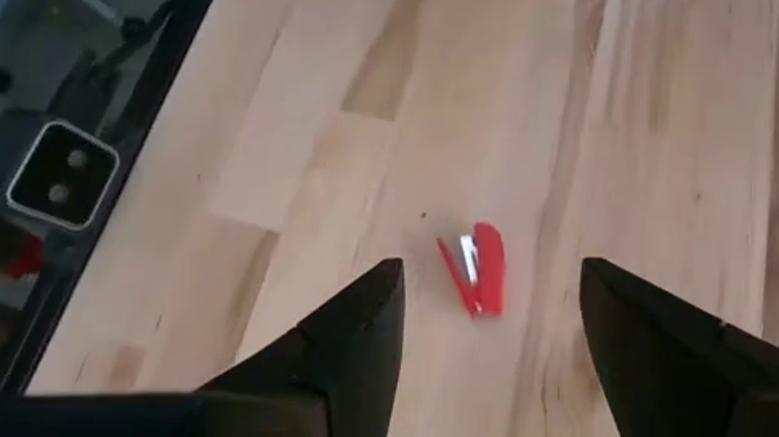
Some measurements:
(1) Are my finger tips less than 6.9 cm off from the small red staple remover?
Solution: no
